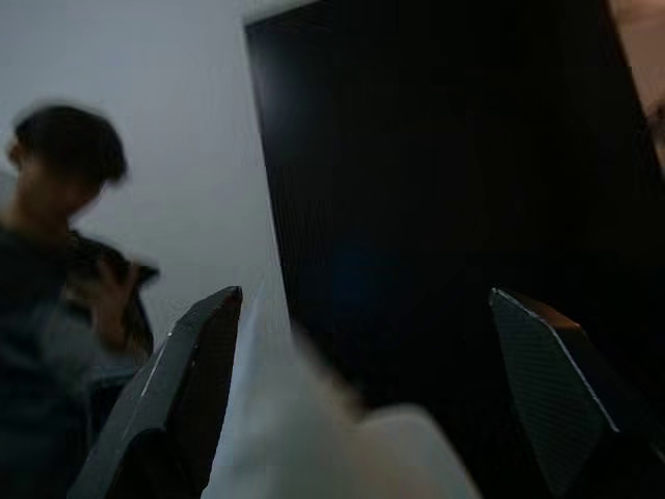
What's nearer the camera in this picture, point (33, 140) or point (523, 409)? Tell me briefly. It's point (523, 409).
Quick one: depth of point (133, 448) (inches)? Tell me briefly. It's 2.5 inches away.
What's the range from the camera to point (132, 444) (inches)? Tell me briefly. It's roughly 2.5 inches from the lens.
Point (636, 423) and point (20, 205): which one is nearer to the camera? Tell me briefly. Point (636, 423) is the nearer one.
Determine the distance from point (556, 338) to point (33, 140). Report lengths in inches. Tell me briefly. Roughly 38.3 inches in a straight line.
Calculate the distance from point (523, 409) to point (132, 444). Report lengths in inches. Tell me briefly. Estimated: 3.0 inches.
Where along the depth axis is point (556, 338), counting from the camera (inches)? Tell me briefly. Maybe 3.2 inches.
